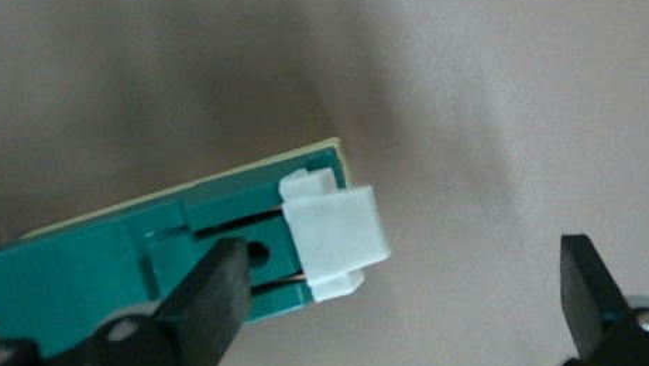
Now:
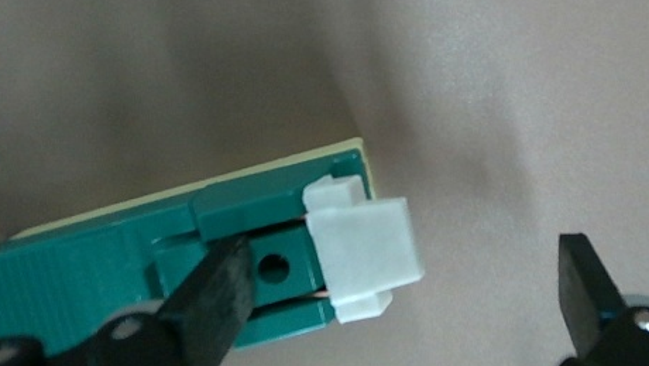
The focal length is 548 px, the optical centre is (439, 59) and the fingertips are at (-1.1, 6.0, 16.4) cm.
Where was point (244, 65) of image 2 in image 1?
[232, 71]
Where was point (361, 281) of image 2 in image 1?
[334, 263]
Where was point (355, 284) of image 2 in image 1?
[328, 265]
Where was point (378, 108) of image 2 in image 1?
[356, 108]
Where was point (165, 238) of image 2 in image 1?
[158, 232]
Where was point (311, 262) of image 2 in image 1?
[288, 247]
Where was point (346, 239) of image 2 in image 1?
[319, 225]
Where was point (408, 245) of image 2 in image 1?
[374, 227]
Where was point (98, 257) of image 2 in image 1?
[96, 251]
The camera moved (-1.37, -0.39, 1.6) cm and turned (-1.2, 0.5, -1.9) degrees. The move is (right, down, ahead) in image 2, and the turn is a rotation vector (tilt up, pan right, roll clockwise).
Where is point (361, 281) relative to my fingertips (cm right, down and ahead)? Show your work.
Match in image 1: (334, 263)
Lens distortion: small
With the camera's turn undone = (334, 263) rotated by (1.2, -0.5, 1.9) degrees = (323, 247)
Disparity in x = 323 - 361 = -38 px
Pixels from centre = 323 - 439 = -116 px
Depth = (focal length * move right - pixels from centre * move ahead) / disparity = (548 * (-1.37) - (-116) * 1.6) / (-38) = (-750.76 - (-185.6)) / (-38) = -565.16 / (-38) = 14.9 cm
Right of the camera = (x - centre x) * depth / focal length = (361 - 439) * 14.9 / 548 = -2.1 cm
Down from the camera = (y - centre y) * depth / focal length = (281 - 59) * 14.9 / 548 = 6.0 cm
Offset = (right, down, depth) - fingertips = (-2.1, 6.0, 14.9) - (-1.1, 6.0, 16.4) = (-1.0, 0.0, -1.5) cm
Between the fingers? yes
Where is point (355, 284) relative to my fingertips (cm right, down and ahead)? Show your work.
Match in image 1: (328, 265)
Lens distortion: small
With the camera's turn undone = (328, 265) rotated by (1.2, -0.5, 1.9) degrees = (317, 249)
Disparity in x = 317 - 355 = -38 px
Pixels from centre = 317 - 439 = -122 px
Depth = (focal length * move right - pixels from centre * move ahead) / disparity = (548 * (-1.37) - (-122) * 1.6) / (-38) = (-750.76 - (-195.2)) / (-38) = -555.56 / (-38) = 14.6 cm
Right of the camera = (x - centre x) * depth / focal length = (355 - 439) * 14.6 / 548 = -2.2 cm
Down from the camera = (y - centre y) * depth / focal length = (284 - 59) * 14.6 / 548 = 6.0 cm
Offset = (right, down, depth) - fingertips = (-2.2, 6.0, 14.6) - (-1.1, 6.0, 16.4) = (-1.1, 0.0, -1.8) cm
Between the fingers? yes
